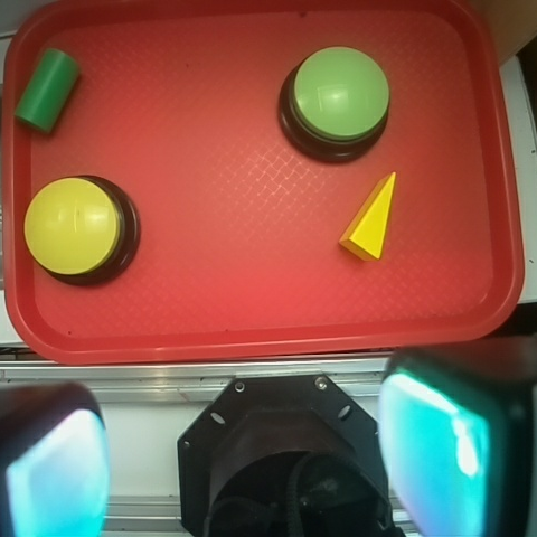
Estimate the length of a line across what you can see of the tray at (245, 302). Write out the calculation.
True span ≈ 41.1 cm
Edges: (2, 183), (513, 174)
Apparent span = √((513 - 2)² + (183 - 174)²) = 511 px
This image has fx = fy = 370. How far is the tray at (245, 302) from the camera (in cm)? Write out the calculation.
Depth = focal length · true span / apparent span = 370 · 41.1 / 511 = 29.8 cm
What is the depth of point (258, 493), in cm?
19.8
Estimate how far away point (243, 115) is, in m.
0.299
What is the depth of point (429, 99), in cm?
30.1
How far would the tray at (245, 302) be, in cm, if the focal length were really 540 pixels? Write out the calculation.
Depth = focal length · true span / apparent span = 540 · 41.1 / 511 = 43.4 cm
